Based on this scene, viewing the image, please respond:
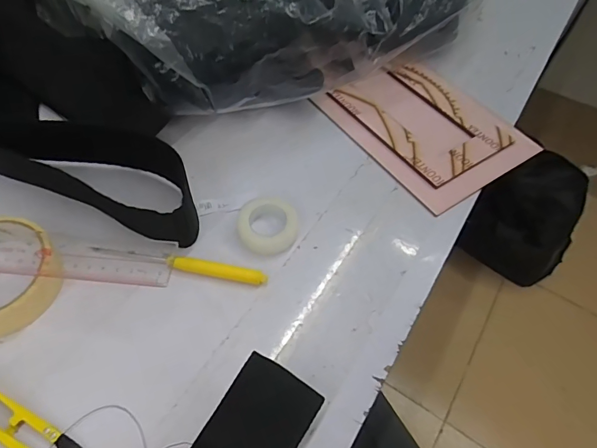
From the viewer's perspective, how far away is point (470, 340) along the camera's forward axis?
1.236 m

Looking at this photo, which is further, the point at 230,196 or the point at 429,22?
the point at 429,22

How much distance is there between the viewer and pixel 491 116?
0.446 m

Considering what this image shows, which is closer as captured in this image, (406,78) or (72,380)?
(72,380)

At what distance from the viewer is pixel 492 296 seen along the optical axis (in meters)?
1.283

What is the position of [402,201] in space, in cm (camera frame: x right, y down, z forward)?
(9.1, -2.0, 38.0)

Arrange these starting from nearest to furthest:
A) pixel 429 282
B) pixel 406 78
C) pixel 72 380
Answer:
pixel 72 380 → pixel 429 282 → pixel 406 78

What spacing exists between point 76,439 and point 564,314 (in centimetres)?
140.5

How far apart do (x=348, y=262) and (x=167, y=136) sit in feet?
0.687

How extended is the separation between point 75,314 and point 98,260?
44 millimetres

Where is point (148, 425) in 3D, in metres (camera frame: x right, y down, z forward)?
(-0.094, 0.126, 0.258)

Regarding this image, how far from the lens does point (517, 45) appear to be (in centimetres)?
53.2

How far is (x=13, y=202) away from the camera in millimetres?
342

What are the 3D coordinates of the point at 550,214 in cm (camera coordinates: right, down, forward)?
(64.0, -2.3, 112.0)

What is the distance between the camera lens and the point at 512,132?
429 mm

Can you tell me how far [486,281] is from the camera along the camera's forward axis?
4.225ft

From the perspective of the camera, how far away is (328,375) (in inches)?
11.27

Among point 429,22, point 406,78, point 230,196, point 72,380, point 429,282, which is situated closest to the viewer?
point 72,380

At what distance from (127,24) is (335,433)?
0.321m

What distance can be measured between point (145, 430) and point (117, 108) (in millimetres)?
279

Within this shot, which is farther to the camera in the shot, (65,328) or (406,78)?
(406,78)

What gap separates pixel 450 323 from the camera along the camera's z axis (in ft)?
4.046

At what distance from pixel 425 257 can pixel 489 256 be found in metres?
1.031
